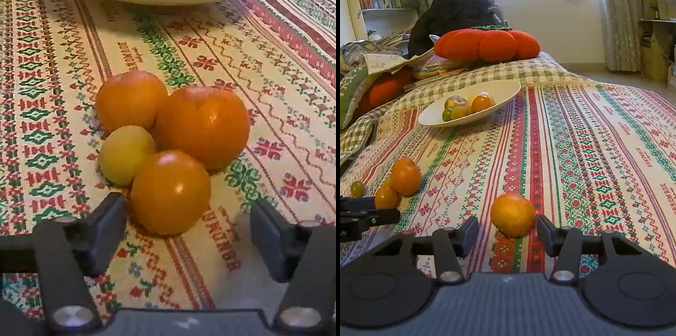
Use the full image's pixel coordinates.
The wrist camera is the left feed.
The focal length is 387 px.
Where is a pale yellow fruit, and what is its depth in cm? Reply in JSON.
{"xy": [127, 155], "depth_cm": 15.8}
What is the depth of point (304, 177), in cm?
18.1
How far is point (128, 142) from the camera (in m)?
0.16
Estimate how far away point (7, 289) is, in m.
0.12
